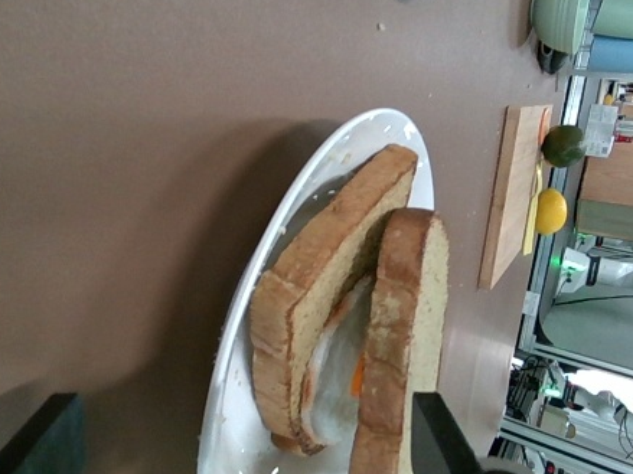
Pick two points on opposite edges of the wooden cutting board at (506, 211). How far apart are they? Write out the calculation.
Physical size: about 24.4 cm
Endpoints: (489, 289), (529, 107)
Size in the image = sqrt((529 - 489)^2 + (289 - 107)^2) = 186 px
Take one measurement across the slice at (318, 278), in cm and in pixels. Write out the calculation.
Physical size: about 11.6 cm
Endpoints: (268, 427), (355, 174)
Size in the image = sqrt((355 - 268)^2 + (427 - 174)^2) = 268 px
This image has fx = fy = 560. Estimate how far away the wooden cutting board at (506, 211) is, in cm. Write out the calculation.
Depth = focal length * physical size / size in the image = 560 * 24.4 / 186 = 73.5 cm
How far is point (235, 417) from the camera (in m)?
0.216
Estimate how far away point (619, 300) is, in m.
2.283
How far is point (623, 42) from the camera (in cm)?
94.0
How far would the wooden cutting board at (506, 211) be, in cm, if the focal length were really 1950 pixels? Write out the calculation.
Depth = focal length * physical size / size in the image = 1950 * 24.4 / 186 = 255.8 cm
